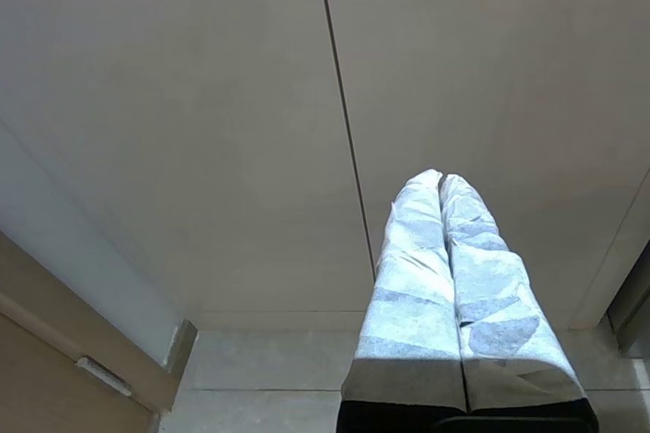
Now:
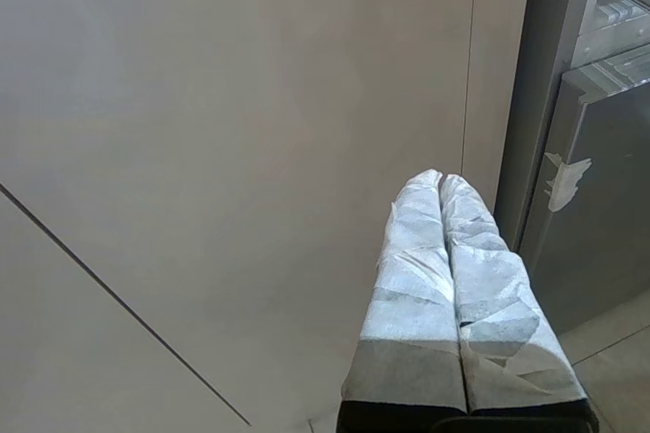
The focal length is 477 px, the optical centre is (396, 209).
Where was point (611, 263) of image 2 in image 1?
out of view
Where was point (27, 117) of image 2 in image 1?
out of view
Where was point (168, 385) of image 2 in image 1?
[344, 242]
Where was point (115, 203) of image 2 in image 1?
[391, 61]
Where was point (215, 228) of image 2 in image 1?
[445, 111]
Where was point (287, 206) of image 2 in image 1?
[506, 112]
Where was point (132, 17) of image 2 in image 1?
out of view
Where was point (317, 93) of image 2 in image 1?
[578, 12]
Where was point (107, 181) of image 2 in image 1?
[395, 40]
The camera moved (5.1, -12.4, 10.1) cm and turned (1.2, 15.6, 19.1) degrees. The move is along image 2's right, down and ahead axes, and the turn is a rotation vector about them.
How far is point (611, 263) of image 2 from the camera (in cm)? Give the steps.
Match in image 1: out of view, so can't triangulate
Estimated depth ≈ 92.1 cm
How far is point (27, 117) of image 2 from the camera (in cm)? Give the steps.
Match in image 1: out of view, so can't triangulate
Estimated depth ≈ 36.1 cm
